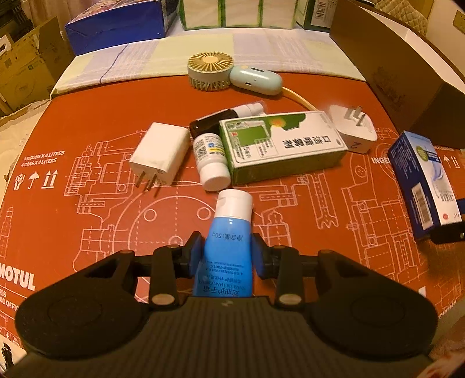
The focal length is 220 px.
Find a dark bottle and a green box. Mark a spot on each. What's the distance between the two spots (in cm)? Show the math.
Dark bottle: pixel (209, 122), depth ≈ 20.3 cm
Green box: pixel (278, 145), depth ≈ 18.3 cm
Gap in the image plane ≈ 6.7 cm
Depth gap = 20.3 - 18.3 = 2.0 cm
Distance = √(gap in the image plane² + depth gap²) = √(6.7² + 2.0²) = 7.0 cm
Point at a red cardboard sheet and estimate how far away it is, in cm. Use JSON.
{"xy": [87, 220], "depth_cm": 17.7}
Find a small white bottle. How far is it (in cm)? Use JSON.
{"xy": [211, 162], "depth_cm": 17.9}
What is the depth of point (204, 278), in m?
0.13
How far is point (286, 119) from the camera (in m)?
0.20
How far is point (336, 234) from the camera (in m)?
0.17
